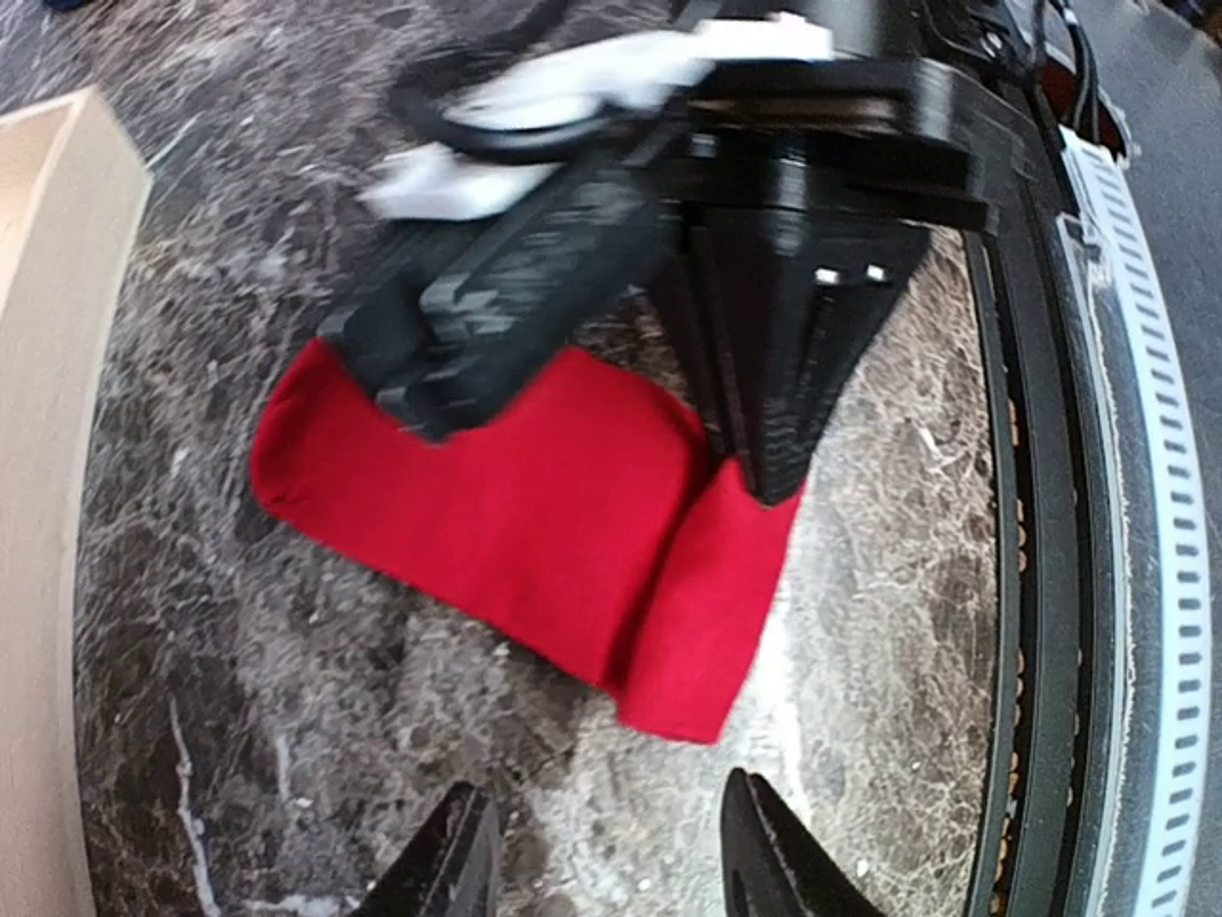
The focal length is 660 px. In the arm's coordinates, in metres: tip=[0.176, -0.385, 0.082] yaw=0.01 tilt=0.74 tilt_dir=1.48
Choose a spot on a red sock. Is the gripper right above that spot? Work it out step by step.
Red sock: pixel (575, 520)
Where the gripper would land: (582, 749)
Error right in the image ≈ -0.001 m
Error up in the image ≈ 0.058 m
Image right, in the arm's axes = (cos(yaw), sin(yaw)) = (cos(0.01), sin(0.01)) = (1.000, 0.010)
Image up, in the arm's axes = (-sin(yaw), cos(yaw)) = (-0.010, 1.000)
Move = error right · image right + error up · image up = -0.001 · (1.000, 0.010) + 0.058 · (-0.010, 1.000) = (-0.002, 0.058) m
New position = tip + move = (0.176, -0.385) + (-0.002, 0.058) = (0.174, -0.327) m
Distance to move = √((-0.002)² + 0.058²) = 0.058 m
Lined up (within 0.02 m)? 0.058 ≥ 0.02, so no
